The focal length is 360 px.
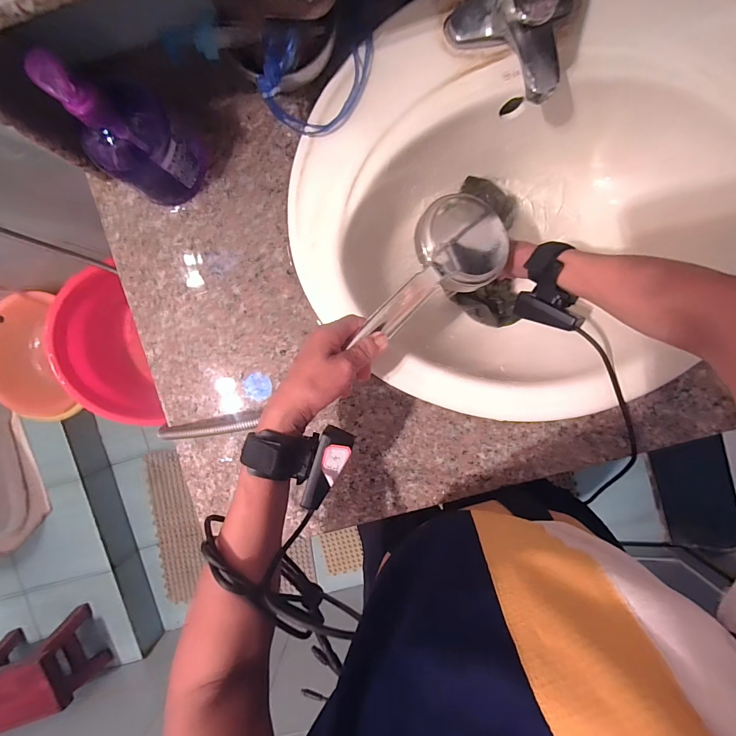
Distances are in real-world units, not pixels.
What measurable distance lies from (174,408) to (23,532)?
1.437 metres

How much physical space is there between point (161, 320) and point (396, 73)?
38.0 centimetres

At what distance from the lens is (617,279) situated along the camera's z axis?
0.997 ft

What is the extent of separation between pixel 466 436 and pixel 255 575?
0.867 feet

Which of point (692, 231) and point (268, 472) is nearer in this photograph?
point (268, 472)

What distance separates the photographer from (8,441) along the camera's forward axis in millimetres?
1276

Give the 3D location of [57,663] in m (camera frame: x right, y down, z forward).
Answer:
(-0.967, 0.920, 1.124)

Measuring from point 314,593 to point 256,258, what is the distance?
36.0cm

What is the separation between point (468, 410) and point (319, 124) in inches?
13.88

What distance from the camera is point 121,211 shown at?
16.71 inches

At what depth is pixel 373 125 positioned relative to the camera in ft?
1.276

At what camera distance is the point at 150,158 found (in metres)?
0.357

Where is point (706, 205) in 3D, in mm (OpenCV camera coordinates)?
(387, -186, 413)

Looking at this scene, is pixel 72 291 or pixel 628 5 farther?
pixel 72 291

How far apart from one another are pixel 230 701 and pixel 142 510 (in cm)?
151.4

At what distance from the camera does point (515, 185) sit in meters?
0.524

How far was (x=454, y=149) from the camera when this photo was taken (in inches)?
17.83

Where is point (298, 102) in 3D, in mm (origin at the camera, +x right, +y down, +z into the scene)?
(-78, -299, 406)

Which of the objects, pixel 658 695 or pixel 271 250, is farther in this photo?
pixel 271 250

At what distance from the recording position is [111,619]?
128.2cm

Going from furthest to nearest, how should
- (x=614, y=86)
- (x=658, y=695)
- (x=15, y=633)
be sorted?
(x=15, y=633) → (x=614, y=86) → (x=658, y=695)

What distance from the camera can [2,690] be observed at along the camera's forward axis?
41.54 inches

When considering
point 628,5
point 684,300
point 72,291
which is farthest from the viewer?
point 72,291
